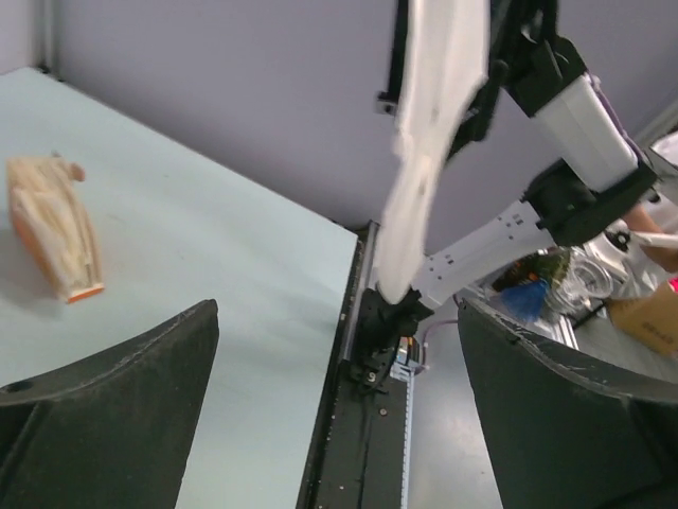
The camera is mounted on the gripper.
For the spot at <576, 424> versus the spot at <225, 302>, the deeper object is the spot at <225, 302>.
For the spot at <250, 426> versus the spot at <570, 28>, the deeper object is the spot at <570, 28>.
For the spot at <67, 279> versus the spot at <161, 193>, the deeper object is the spot at <161, 193>.
The depth of the spot at <443, 226> is 92.9 cm.
